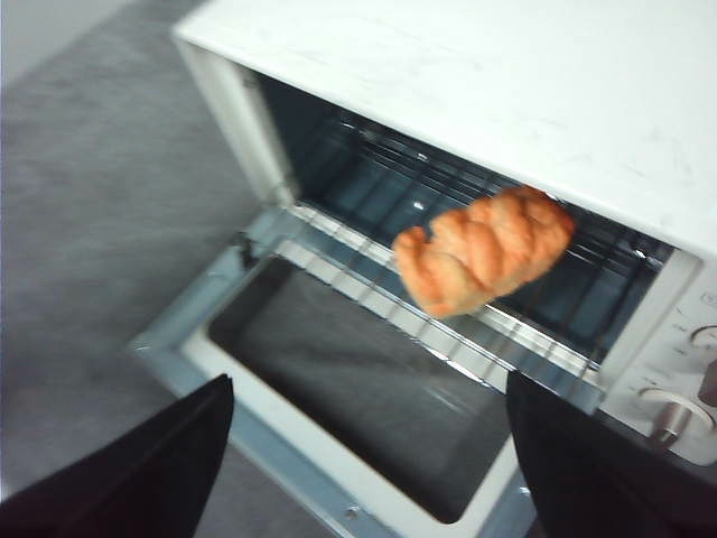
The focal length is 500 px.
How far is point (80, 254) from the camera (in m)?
0.485
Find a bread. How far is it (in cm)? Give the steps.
Pixel: (489, 247)
Edges: (404, 285), (566, 213)
Size in pixels = √((566 - 404)² + (285 - 213)²) = 177 px
Actual size ≈ 10.3 cm
Distance from the camera = focal length × actual size / size in pixels = 500 × 10.3 / 177 = 29.1 cm
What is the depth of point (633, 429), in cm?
33.7
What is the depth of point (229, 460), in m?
0.367
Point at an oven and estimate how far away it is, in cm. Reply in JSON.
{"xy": [372, 414], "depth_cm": 37.0}
